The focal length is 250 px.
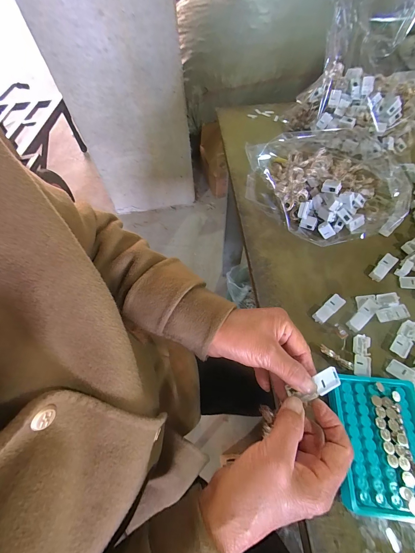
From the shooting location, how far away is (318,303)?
0.372 meters

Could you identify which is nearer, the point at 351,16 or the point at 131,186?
the point at 351,16

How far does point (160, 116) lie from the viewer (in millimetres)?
935

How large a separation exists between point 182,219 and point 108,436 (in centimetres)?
126.0

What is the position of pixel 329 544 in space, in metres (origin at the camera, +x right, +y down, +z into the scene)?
(0.121, 0.268, 0.247)

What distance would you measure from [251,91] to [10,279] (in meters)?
1.357

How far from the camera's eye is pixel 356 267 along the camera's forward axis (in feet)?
1.313

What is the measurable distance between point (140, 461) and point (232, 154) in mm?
539

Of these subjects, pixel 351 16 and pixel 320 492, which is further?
pixel 351 16

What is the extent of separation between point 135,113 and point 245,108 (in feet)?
1.699

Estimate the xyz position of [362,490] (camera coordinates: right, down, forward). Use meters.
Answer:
(0.157, 0.218, 0.251)

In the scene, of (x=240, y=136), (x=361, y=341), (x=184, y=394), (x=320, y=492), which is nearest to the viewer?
(x=320, y=492)

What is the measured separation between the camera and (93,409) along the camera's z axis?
0.620ft

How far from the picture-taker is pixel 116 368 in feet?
0.652

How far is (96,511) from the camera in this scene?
0.595ft

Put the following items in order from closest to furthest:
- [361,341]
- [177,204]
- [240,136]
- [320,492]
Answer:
[320,492], [361,341], [240,136], [177,204]

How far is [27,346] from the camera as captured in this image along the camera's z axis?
6.71 inches

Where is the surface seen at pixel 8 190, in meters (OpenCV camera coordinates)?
(-0.123, -0.053, 0.153)

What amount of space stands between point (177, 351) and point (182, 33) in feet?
4.444

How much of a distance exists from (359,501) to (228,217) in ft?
2.352

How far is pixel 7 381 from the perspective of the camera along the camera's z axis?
0.156m

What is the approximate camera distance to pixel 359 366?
0.324 metres

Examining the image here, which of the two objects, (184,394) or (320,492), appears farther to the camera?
(184,394)
